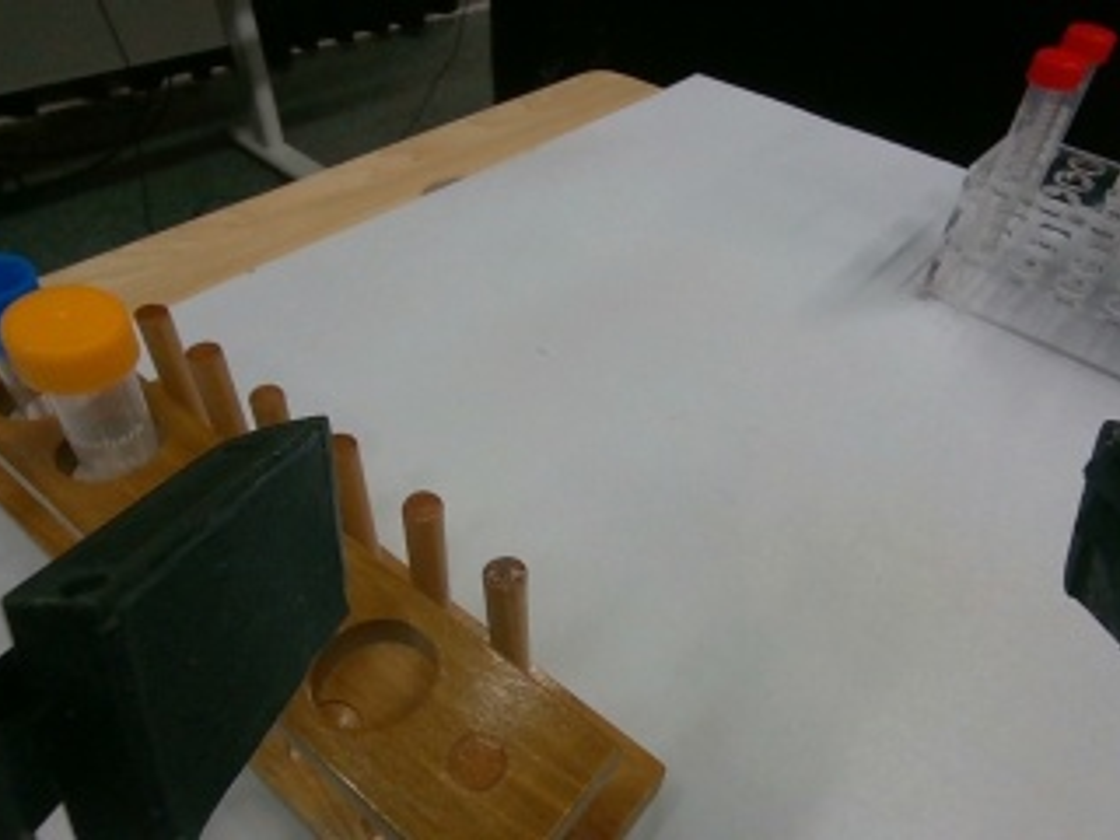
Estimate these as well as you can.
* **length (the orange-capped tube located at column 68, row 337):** 0.042 metres
